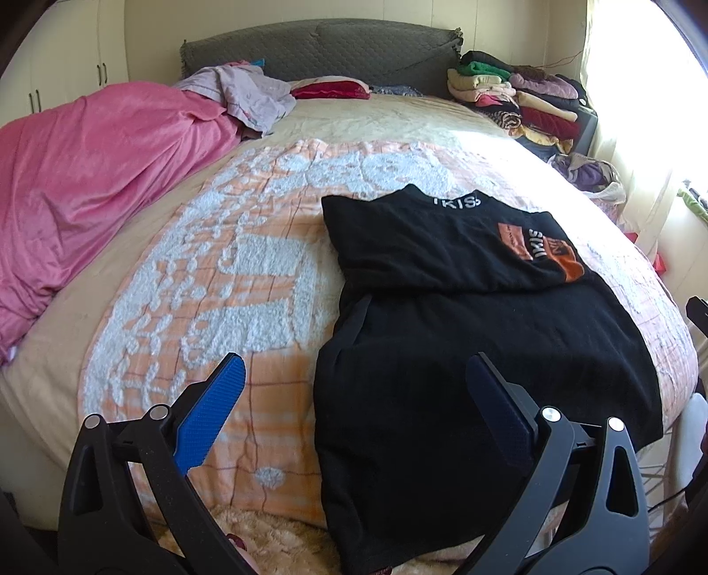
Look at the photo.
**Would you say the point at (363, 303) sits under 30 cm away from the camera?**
yes

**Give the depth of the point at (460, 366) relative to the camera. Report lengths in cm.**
roughly 19.0 cm

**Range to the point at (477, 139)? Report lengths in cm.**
roughly 77.8 cm

